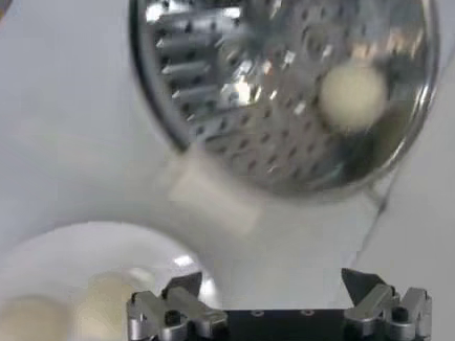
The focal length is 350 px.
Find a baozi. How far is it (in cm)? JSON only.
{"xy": [352, 95], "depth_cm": 35.3}
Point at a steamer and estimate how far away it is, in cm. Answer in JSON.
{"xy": [266, 95], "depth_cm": 35.6}
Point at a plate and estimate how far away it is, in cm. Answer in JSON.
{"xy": [46, 251], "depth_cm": 39.4}
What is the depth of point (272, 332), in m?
0.15
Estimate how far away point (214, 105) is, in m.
0.33
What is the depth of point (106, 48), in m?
0.42
